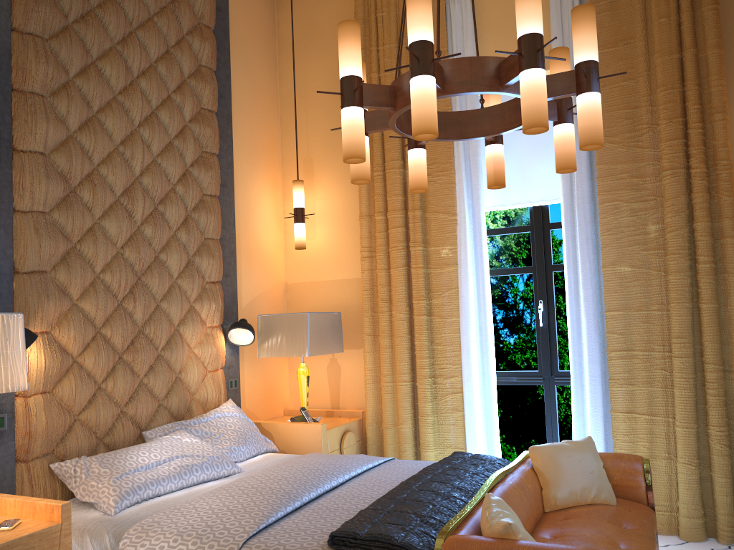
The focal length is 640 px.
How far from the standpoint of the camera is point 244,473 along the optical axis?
353cm

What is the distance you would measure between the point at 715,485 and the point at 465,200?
2.29 m

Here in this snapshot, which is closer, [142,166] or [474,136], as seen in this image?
[474,136]

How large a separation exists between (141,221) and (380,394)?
204cm

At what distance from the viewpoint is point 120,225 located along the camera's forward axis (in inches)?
139

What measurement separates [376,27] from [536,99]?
2956 millimetres

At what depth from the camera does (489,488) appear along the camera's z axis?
268 centimetres

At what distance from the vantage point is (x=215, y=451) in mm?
3442

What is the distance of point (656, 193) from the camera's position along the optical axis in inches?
152

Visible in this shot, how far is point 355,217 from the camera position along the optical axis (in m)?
4.91

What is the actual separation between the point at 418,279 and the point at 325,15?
7.64ft

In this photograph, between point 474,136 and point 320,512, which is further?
point 474,136

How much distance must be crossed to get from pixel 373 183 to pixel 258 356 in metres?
1.51

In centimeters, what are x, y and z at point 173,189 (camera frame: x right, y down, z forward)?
(-120, -62, 396)

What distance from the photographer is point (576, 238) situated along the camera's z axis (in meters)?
4.11

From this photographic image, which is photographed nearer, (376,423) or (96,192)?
(96,192)

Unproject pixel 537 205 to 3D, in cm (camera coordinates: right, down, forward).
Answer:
(122, -59, 454)

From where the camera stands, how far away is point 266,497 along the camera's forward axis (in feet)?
9.06

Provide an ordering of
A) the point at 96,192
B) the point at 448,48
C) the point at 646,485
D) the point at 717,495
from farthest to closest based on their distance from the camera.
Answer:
the point at 448,48 > the point at 717,495 > the point at 96,192 > the point at 646,485

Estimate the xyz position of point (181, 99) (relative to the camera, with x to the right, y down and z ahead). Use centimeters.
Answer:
(-118, -121, 405)

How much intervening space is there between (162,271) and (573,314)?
2586 millimetres

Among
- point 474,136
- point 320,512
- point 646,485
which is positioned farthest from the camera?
point 646,485

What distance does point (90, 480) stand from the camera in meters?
2.95
